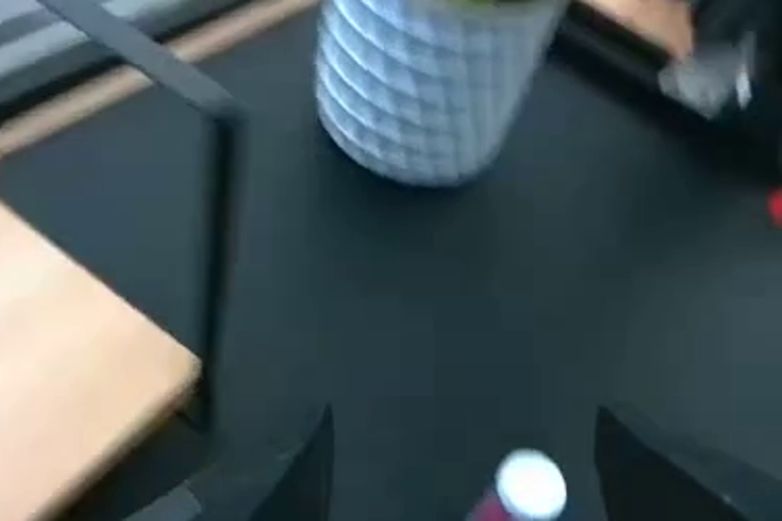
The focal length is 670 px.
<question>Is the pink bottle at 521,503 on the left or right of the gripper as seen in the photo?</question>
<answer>Right</answer>
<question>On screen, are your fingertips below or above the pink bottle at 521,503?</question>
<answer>Above</answer>
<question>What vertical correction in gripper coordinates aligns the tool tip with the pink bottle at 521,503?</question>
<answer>Down: 0.102 meters</answer>
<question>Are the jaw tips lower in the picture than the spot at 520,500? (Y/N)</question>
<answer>N</answer>
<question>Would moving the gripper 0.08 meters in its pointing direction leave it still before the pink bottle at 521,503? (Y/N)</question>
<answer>Y</answer>
